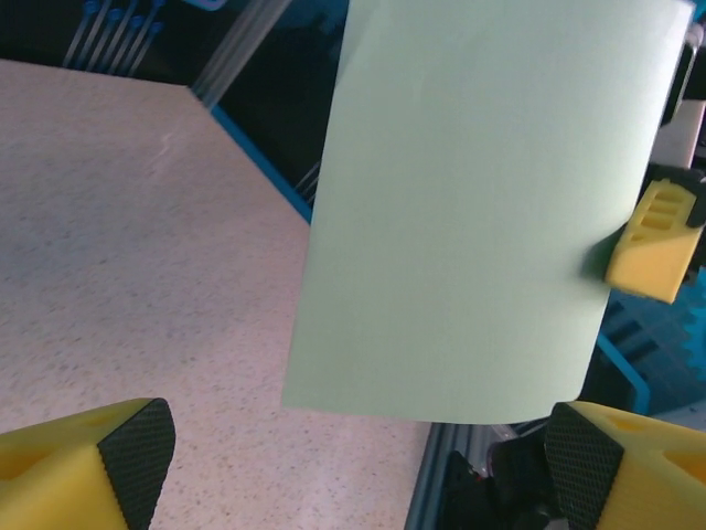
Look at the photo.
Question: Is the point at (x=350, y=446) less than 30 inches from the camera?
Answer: yes

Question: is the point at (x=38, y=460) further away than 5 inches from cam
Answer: no

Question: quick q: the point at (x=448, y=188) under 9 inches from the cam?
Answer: yes

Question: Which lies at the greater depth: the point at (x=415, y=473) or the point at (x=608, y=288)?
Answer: the point at (x=415, y=473)

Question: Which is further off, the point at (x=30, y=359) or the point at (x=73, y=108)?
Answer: the point at (x=73, y=108)

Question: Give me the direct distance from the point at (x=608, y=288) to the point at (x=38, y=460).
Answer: 7.8 inches

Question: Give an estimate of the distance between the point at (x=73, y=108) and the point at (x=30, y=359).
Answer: 13.8 inches

